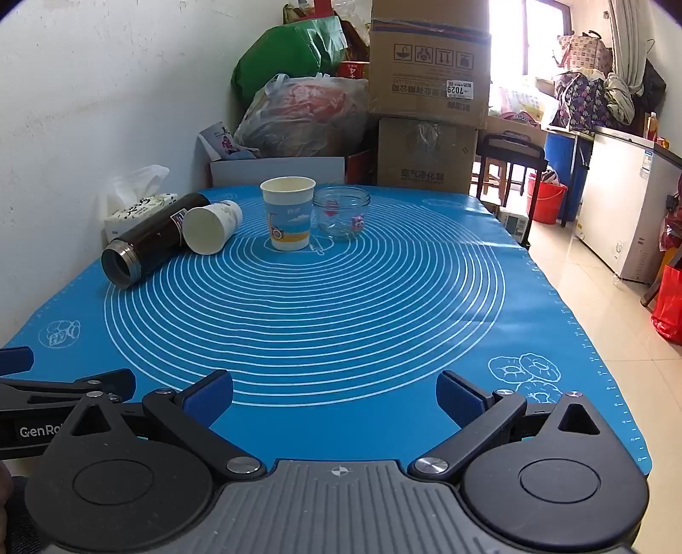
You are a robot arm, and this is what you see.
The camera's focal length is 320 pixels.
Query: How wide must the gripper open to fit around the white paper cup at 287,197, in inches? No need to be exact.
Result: Approx. 2 in.
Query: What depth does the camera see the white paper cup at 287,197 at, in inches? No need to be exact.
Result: Approx. 14 in.
